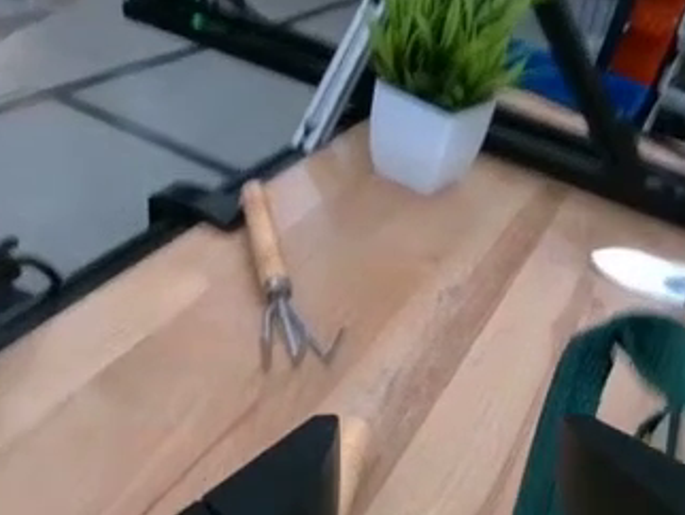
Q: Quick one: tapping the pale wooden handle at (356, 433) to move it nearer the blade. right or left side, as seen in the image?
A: left
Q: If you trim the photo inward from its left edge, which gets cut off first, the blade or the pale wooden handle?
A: the pale wooden handle
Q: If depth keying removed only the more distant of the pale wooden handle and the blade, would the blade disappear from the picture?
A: yes
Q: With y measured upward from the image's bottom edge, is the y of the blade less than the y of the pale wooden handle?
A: no
